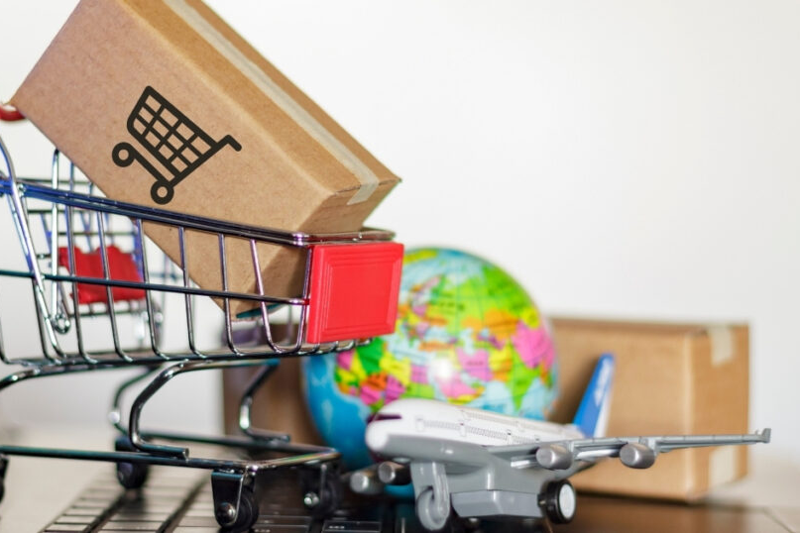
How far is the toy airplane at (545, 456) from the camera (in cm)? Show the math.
Edge pixels: (415, 506), (769, 429)
True size ≈ 9.4 cm
Apparent size = sqrt((769 - 415)^2 + (506 - 429)^2) = 362 px
Focal length ≈ 2050 px
Depth = focal length * true size / apparent size = 2050 * 9.4 / 362 = 53.2 cm
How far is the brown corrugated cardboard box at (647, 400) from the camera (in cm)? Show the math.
Edge pixels: (223, 394), (751, 414)
True size ≈ 15.5 cm
Apparent size = sqrt((751 - 223)^2 + (414 - 394)^2) = 528 px
Depth = focal length * true size / apparent size = 2050 * 15.5 / 528 = 60.2 cm
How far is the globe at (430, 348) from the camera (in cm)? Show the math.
Edge pixels: (303, 393), (548, 329)
True size ≈ 7.1 cm
Apparent size = sqrt((548 - 303)^2 + (393 - 329)^2) = 253 px
Depth = focal length * true size / apparent size = 2050 * 7.1 / 253 = 57.5 cm
